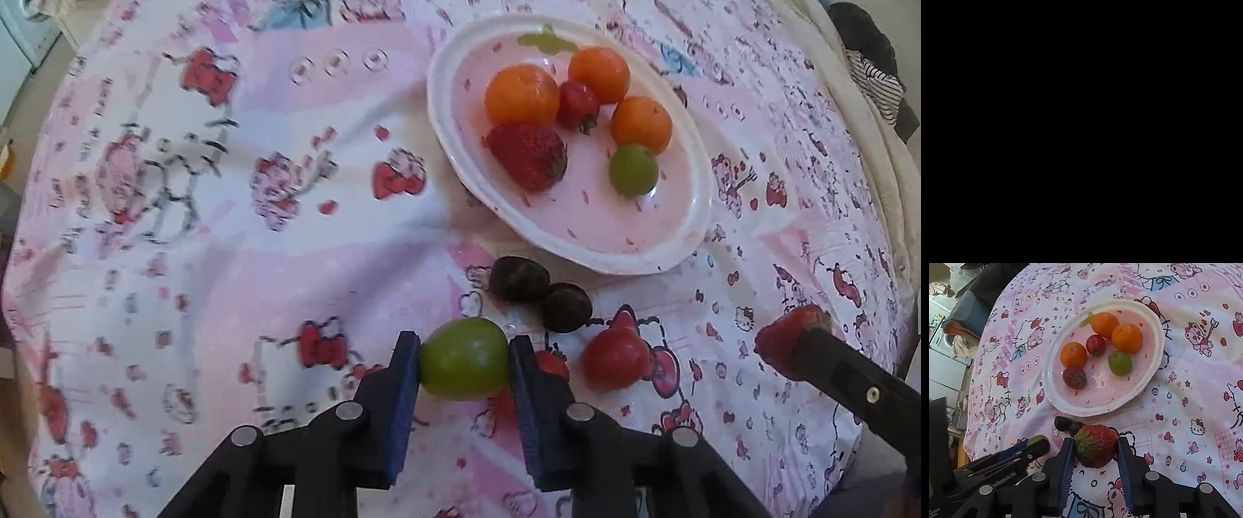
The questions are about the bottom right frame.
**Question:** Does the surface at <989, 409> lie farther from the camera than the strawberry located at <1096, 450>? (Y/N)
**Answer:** Y

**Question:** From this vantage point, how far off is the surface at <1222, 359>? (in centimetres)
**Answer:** approx. 16.5 cm

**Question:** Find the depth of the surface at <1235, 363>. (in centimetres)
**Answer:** approx. 15.3 cm

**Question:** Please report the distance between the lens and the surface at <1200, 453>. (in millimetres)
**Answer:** approx. 141 mm

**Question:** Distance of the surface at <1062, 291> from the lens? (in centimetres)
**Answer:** approx. 40.5 cm

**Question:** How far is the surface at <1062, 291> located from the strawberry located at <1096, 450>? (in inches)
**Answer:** approx. 16.5 in

